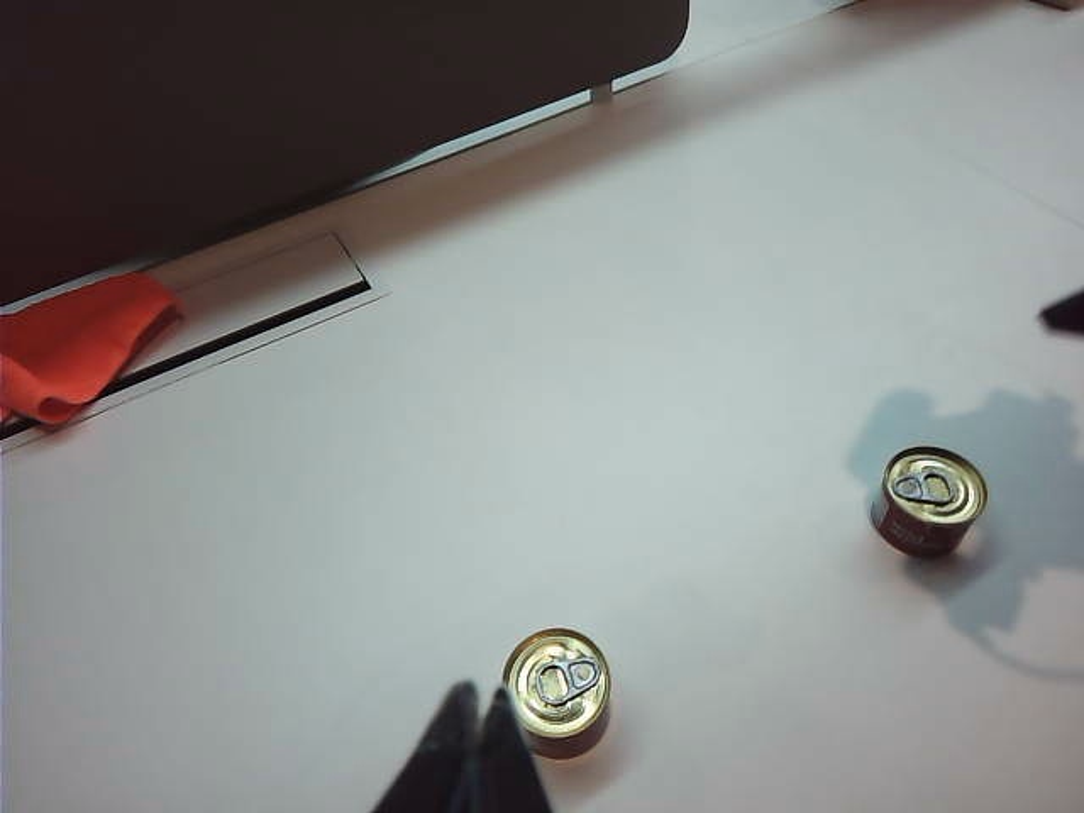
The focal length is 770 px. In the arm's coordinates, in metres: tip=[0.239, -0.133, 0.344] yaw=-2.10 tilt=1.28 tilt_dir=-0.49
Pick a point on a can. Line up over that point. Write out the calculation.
Can: at (554, 669)
Going straight down, the gripper lands: below the picture
Offset right in the picture ≈ -0.018 m
Offset up in the picture ≈ 0.122 m
Picture right, in the arm's axes = (cos(yaw), sin(yaw)) = (cos(-2.10), sin(-2.10)) = (-0.505, -0.863)
Picture up, in the arm's axes = (-sin(yaw), cos(yaw)) = (0.863, -0.505)
Move = offset right · picture right + offset up · picture up = -0.018 · (-0.505, -0.863) + 0.122 · (0.863, -0.505) = (0.114, -0.046) m
Goal = tip + move = (0.239, -0.133) + (0.114, -0.046) = (0.353, -0.179) m
Distance to move = √(0.114² + (-0.046)²) = 0.123 m
Lined up before moving (within 0.02 m)? 0.123 ≥ 0.02, so no
